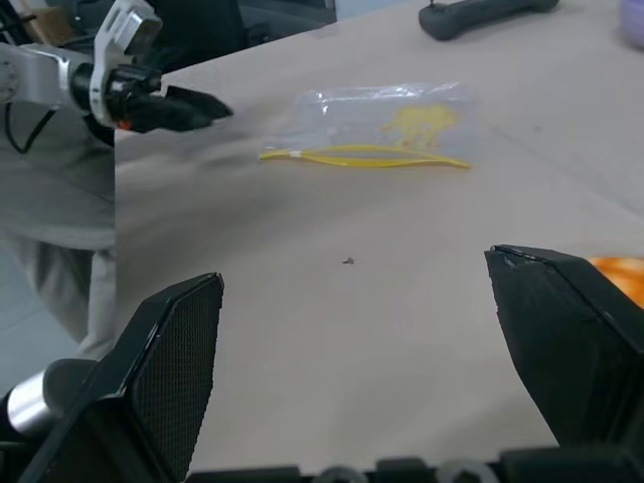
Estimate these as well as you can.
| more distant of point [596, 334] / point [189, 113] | point [189, 113] |
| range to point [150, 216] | 15.1 in |
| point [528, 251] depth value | 3.3 in |
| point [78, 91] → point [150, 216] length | 6.1 in |
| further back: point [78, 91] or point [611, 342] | point [78, 91] |
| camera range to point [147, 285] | 12.6 in |
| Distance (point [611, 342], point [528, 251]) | 1.1 in |
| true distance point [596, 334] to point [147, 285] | 12.5 in |
